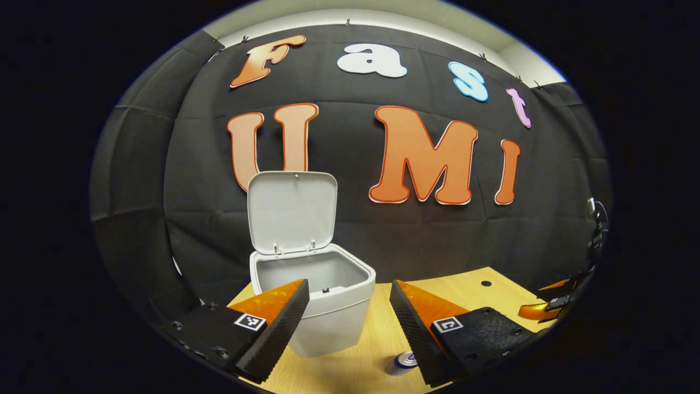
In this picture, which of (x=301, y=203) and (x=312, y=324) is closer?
(x=312, y=324)

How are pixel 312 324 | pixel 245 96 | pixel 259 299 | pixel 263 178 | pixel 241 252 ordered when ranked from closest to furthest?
1. pixel 259 299
2. pixel 312 324
3. pixel 263 178
4. pixel 245 96
5. pixel 241 252

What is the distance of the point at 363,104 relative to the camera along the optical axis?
439 millimetres

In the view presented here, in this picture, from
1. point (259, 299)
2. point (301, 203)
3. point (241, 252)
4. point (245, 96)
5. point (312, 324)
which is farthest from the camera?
point (241, 252)

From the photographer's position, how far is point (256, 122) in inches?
17.35

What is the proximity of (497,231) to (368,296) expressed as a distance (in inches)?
27.69

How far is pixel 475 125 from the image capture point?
45.6 centimetres

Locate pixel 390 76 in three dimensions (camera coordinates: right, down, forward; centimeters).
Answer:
(13.0, -46.1, 42.7)

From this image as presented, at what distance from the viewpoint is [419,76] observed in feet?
1.393

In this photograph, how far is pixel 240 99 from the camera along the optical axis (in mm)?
428

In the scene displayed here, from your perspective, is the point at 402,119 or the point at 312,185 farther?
the point at 402,119

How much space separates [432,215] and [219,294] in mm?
967

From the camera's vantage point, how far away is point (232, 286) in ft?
1.839

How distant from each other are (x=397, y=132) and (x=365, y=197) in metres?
0.236

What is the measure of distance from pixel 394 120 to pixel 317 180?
0.291 meters

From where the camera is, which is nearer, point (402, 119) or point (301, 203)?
point (301, 203)

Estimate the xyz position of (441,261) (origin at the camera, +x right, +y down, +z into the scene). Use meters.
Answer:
(0.365, 0.276, 0.602)

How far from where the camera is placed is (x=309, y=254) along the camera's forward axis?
0.393 m

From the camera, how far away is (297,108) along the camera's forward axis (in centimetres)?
40.8

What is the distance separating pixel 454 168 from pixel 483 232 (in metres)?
0.365

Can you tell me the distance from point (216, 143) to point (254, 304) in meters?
0.624

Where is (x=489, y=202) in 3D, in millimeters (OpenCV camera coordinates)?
(540, 8, 530)

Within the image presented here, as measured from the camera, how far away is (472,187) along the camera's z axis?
508mm
